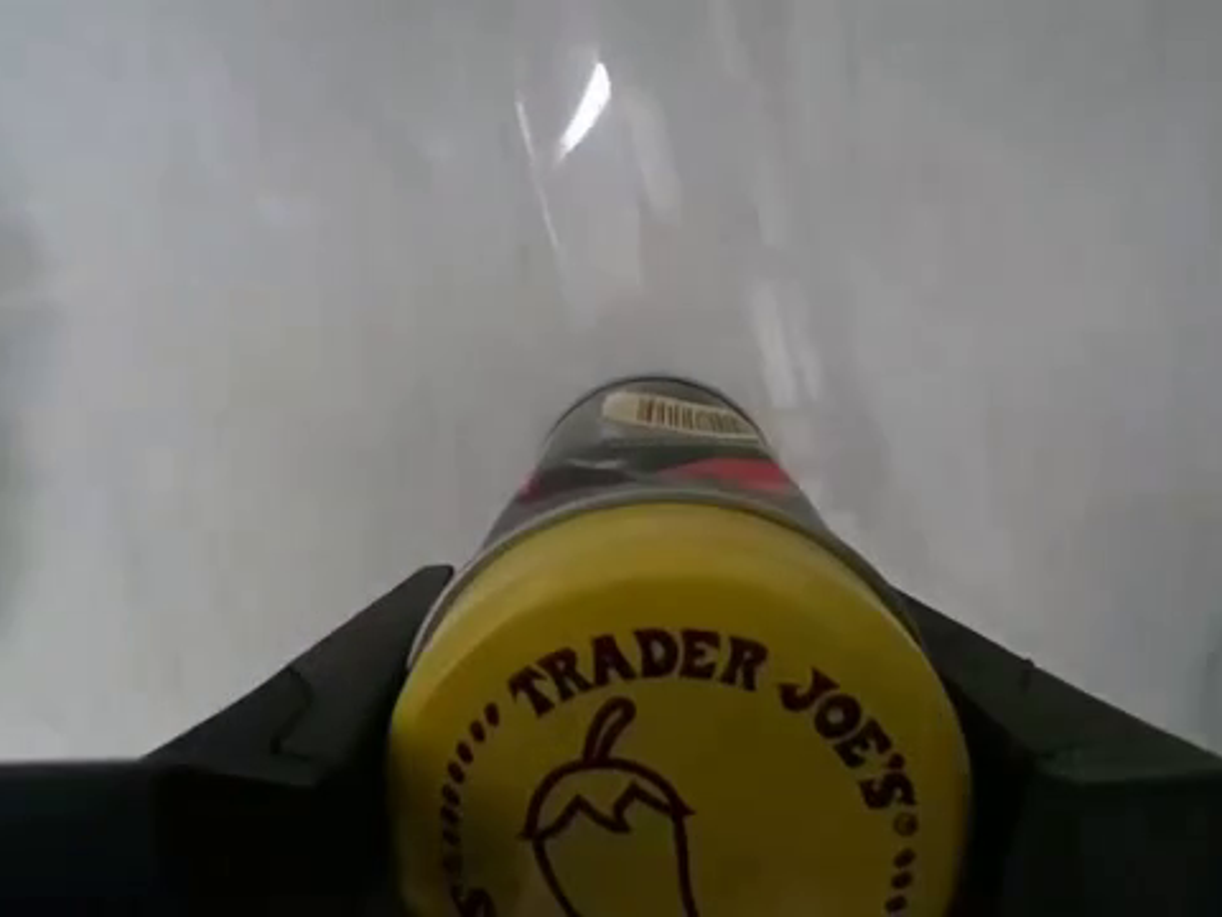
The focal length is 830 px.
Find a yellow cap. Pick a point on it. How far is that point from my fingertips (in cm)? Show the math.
Where the fingertips would meet: at (637, 611), depth ≈ 11.0 cm
Yellow cap: at (683, 755), depth ≈ 6.1 cm
Ahead = object depth − fingertip depth = 6.1 − 11.0 = -4.9 cm
Right of the fingertips ≈ -0.1 cm
Down from the fingertips ≈ 0.2 cm
Total distance = √(ahead² + right² + down²) = √((-4.9)² + (-0.1)² + 0.2²) = 4.9 cm
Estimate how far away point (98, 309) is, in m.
0.218
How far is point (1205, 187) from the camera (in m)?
0.190
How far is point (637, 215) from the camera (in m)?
0.202
